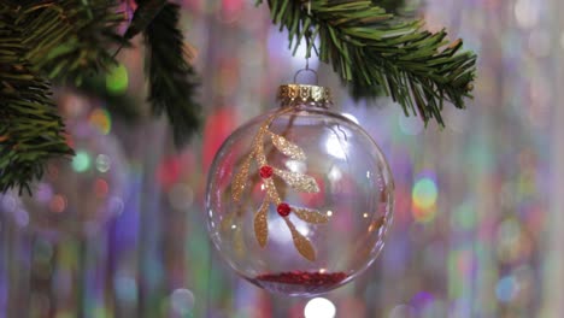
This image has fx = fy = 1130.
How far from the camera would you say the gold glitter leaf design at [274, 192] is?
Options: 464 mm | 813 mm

464 mm

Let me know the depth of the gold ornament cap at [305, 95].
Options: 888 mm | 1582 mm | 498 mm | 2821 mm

498 mm

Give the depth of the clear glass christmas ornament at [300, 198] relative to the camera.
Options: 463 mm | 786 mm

463 mm

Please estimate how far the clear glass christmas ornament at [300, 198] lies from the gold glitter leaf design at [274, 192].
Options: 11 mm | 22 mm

11 mm

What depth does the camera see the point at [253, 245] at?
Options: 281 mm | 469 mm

469 mm

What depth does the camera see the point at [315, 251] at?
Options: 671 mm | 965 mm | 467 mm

467 mm

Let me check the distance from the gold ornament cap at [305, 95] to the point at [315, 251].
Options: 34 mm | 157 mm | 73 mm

73 mm

